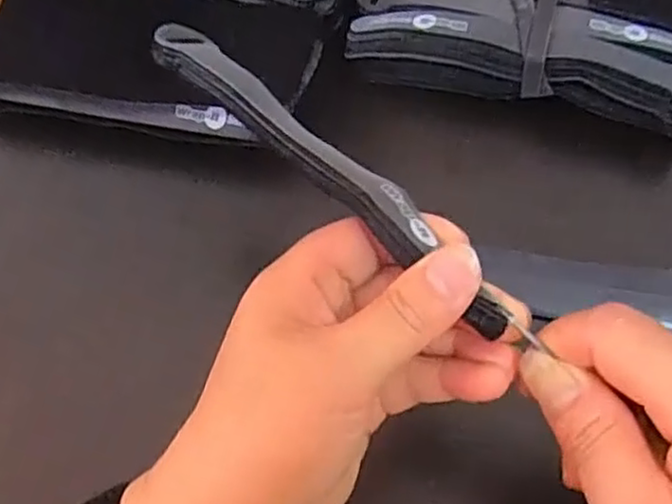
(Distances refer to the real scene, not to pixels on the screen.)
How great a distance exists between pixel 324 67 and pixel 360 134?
47 millimetres

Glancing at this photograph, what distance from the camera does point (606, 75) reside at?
1.226ft

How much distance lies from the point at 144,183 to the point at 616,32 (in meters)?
0.273

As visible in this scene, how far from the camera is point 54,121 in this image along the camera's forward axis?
0.414 m

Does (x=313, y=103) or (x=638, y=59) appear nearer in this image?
(x=638, y=59)

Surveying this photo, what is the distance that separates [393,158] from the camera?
0.422m

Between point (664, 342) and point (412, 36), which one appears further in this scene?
point (412, 36)

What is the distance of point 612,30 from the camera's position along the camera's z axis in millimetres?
382

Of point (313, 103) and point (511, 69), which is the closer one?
point (511, 69)

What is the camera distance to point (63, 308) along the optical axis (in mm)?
387

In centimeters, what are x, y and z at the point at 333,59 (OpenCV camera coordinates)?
(-0.2, -11.7, 43.1)

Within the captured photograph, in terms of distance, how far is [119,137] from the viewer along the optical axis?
0.411 meters

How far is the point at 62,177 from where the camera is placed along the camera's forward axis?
41.0 cm

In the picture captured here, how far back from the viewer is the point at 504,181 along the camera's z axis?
1.360 feet

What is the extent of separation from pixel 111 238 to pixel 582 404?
277mm

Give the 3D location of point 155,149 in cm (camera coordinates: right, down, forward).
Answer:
(-10.4, -5.9, 40.9)

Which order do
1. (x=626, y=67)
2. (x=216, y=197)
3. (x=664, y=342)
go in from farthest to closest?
1. (x=216, y=197)
2. (x=626, y=67)
3. (x=664, y=342)

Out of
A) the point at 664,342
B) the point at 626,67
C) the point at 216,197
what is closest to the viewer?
the point at 664,342

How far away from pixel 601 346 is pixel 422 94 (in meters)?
0.228

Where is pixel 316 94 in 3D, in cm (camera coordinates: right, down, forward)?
(-1.2, -9.8, 44.2)

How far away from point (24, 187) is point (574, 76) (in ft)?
1.026

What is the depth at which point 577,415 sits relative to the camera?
0.744 ft

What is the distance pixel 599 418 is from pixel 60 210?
1.019ft
